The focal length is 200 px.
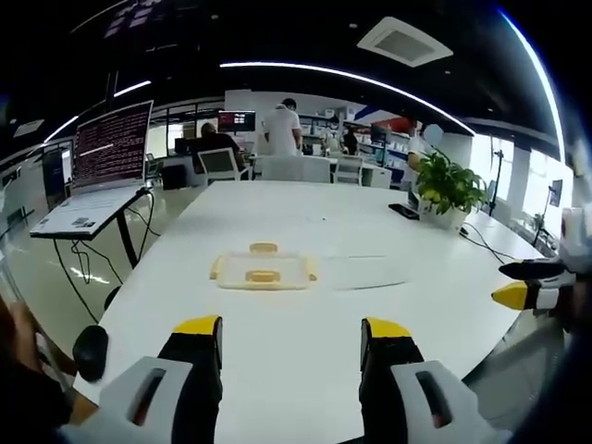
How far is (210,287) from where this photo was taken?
1.072 feet

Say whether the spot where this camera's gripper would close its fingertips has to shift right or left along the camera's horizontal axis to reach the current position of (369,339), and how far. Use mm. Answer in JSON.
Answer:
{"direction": "right", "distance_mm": 40}

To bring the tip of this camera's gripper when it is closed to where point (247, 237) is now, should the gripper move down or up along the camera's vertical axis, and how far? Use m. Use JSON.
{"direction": "up", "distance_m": 0.031}

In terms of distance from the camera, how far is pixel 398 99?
4214 millimetres

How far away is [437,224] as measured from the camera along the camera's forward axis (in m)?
0.70

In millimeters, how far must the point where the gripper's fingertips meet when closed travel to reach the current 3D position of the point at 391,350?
74

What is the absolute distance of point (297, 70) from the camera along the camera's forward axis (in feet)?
12.26

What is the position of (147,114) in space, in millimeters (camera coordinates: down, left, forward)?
(-318, 397, 355)

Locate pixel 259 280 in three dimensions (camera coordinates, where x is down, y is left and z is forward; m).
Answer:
(0.088, 0.056, 0.329)

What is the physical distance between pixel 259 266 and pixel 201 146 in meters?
2.26

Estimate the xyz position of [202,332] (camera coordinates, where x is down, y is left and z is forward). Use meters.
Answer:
(0.052, 0.045, 0.081)

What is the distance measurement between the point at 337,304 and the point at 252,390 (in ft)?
0.65

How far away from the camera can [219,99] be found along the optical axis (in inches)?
171.47

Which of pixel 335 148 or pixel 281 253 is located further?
pixel 335 148

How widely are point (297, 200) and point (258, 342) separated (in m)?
0.66

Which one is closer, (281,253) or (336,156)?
(281,253)

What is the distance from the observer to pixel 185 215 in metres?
0.63

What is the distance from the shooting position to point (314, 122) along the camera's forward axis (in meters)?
4.97

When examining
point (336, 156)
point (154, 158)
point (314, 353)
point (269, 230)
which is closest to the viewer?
point (314, 353)

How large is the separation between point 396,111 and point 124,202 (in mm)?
6630

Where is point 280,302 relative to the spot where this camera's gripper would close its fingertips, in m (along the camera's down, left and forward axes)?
(0.070, 0.016, 0.189)

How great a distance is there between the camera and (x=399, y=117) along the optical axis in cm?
471.1

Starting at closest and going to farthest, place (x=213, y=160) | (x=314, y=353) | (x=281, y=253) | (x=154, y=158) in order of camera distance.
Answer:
1. (x=314, y=353)
2. (x=281, y=253)
3. (x=213, y=160)
4. (x=154, y=158)

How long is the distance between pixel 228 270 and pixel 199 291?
0.255 feet

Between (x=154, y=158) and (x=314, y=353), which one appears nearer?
(x=314, y=353)

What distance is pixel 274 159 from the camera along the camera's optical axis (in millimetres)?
1175

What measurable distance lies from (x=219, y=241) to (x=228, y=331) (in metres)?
0.28
